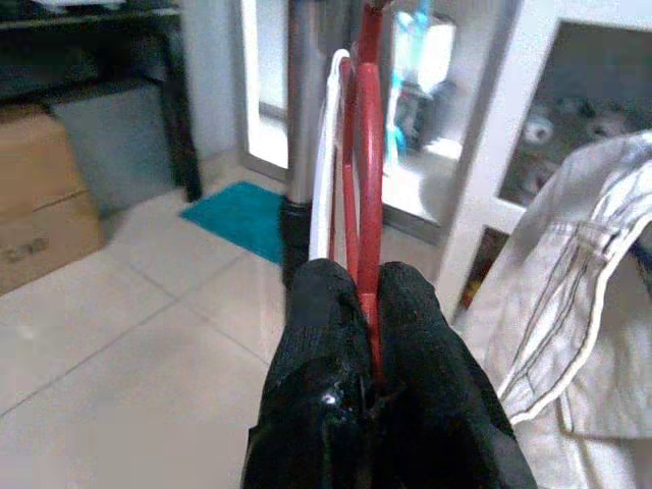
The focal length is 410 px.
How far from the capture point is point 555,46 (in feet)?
2.15

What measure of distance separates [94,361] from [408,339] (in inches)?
44.37

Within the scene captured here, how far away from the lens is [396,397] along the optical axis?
6.3 centimetres

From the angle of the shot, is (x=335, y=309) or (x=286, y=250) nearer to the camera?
(x=335, y=309)

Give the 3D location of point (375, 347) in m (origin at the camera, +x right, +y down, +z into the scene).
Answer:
(0.009, 0.021, 0.078)

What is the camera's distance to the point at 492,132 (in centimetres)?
72.3

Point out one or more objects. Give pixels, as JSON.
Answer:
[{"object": "thin red wire hanger", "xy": [368, 183]}]

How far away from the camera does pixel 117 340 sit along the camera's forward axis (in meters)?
1.04

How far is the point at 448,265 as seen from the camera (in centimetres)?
89.5

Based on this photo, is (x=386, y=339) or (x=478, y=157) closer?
(x=386, y=339)

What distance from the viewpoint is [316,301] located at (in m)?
0.07

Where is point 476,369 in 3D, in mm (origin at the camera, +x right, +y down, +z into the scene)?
(24, 21, 65)

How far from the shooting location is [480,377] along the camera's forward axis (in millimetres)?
64

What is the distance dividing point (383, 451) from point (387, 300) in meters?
0.03

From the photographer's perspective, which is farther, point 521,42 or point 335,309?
point 521,42

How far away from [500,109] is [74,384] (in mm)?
1075

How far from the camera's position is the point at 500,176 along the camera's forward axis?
751mm

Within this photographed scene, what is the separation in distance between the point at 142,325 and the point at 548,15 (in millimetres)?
1105
